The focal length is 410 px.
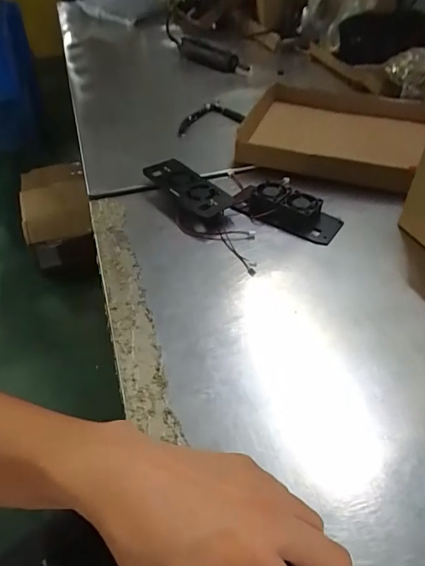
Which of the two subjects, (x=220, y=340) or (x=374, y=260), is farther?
(x=374, y=260)

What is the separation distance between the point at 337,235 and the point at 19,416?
374 mm

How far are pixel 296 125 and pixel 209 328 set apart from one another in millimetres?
430

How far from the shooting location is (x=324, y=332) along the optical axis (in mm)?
376

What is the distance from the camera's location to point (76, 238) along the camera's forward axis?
1.51 m

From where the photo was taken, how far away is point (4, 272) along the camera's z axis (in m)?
1.67

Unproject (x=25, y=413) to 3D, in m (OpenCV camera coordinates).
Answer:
(-0.122, 0.086, 0.269)

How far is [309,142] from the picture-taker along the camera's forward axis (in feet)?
2.20

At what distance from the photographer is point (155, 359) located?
0.36 meters

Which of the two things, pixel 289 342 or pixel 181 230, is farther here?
pixel 181 230

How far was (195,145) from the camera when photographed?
721 millimetres

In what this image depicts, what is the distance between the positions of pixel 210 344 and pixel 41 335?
1.54 meters

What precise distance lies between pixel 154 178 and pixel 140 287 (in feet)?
0.63

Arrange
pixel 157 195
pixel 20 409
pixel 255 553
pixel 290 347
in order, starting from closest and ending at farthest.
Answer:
pixel 255 553, pixel 20 409, pixel 290 347, pixel 157 195

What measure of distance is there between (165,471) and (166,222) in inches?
13.49

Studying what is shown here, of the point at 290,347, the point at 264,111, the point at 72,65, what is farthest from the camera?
the point at 72,65

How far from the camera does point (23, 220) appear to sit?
1.57 metres

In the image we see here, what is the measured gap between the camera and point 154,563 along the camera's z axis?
0.18m

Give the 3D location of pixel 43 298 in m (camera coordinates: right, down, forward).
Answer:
(-0.686, 0.062, 1.668)

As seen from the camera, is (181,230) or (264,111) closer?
(181,230)

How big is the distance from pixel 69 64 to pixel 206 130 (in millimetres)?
559

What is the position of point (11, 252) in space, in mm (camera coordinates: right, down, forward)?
(-800, -123, 1636)

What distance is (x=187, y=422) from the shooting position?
1.038ft
